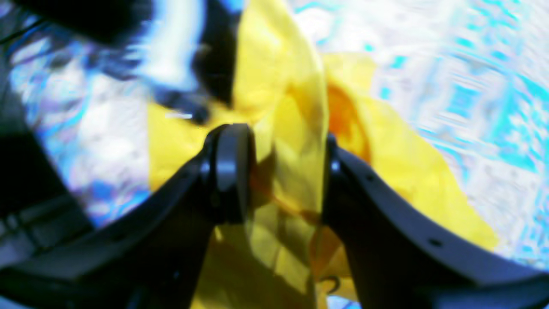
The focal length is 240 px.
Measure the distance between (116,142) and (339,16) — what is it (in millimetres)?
220

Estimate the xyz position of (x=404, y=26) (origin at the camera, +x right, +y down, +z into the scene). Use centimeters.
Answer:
(11.7, -11.6, 21.1)

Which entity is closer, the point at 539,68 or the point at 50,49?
the point at 50,49

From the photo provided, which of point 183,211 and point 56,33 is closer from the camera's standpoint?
point 183,211

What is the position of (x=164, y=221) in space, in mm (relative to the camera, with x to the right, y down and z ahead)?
(-30, 18, 63)

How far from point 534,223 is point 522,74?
0.162 meters

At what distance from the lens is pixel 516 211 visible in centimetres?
24.8

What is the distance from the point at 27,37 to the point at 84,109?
0.227ft

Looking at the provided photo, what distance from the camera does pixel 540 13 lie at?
0.222 meters

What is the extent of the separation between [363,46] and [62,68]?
25.4cm

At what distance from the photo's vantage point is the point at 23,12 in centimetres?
18.0

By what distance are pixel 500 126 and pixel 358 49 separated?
16.8 cm

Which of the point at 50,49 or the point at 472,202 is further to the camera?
the point at 472,202

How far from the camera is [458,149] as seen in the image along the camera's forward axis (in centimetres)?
23.1

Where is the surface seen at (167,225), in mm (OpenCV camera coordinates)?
(-30, 20, 65)

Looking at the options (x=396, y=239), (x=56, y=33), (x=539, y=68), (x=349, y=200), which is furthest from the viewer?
(x=539, y=68)

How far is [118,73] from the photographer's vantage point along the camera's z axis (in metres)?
0.193

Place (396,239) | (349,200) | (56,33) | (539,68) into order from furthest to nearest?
(539,68)
(56,33)
(349,200)
(396,239)

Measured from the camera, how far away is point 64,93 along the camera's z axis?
0.191m

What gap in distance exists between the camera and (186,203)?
0.075 metres

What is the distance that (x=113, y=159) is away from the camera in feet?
0.655

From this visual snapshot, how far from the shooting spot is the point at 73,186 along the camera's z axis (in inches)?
7.84

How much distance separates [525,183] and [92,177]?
0.424 metres
